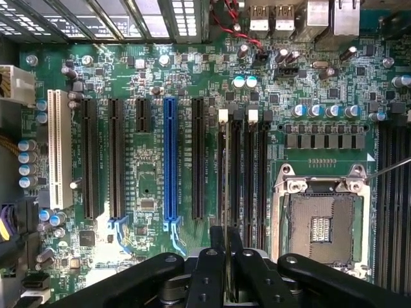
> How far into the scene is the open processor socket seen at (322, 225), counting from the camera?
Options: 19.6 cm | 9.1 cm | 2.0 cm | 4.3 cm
19.6 cm
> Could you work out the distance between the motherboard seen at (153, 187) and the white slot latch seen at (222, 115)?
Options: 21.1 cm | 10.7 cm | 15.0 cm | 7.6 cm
7.6 cm
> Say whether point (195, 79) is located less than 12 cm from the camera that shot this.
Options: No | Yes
No
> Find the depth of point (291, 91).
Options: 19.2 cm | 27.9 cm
19.2 cm
